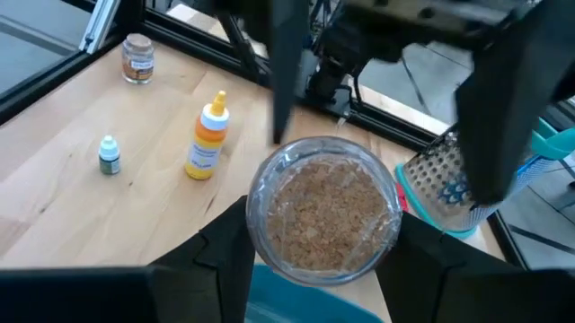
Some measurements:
If you stood in front of the camera, facing it, which way, left or right, would you turn your head to look straight at the spice jar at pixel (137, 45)?
[A] right
[B] left
A
Suppose the picture is rotated 270 degrees counterclockwise. Is the spice jar then in the top or bottom half?
[A] top
[B] bottom
A
